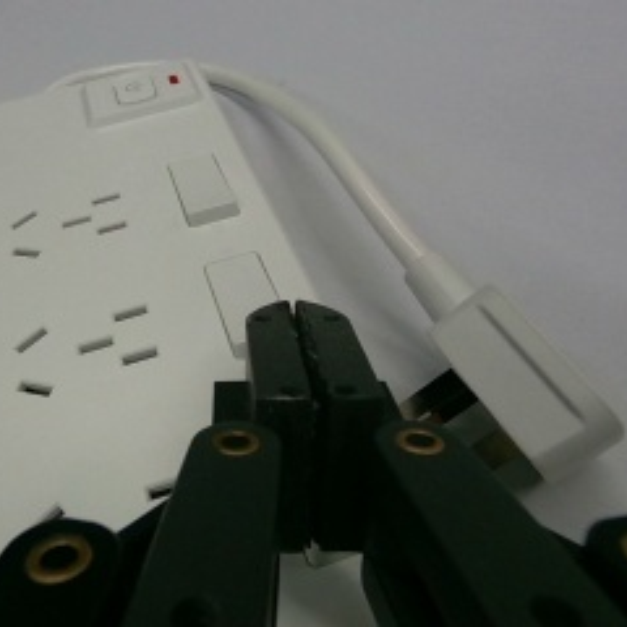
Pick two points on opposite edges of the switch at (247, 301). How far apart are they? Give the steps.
Physical size ≈ 1.4 cm
Endpoints: (218, 312), (274, 292)
Apparent size = √((274 − 218)² + (312 − 292)²) = 59 px
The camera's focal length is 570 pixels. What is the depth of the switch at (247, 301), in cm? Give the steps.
Depth = focal length × physical size / apparent size = 570 × 1.4 / 59 = 13.5 cm
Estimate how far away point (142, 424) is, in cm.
11.1
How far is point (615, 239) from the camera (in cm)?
16.3
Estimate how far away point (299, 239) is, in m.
0.175
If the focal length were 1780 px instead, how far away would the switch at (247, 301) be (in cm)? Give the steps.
Depth = focal length × physical size / apparent size = 1780 × 1.4 / 59 = 42.2 cm
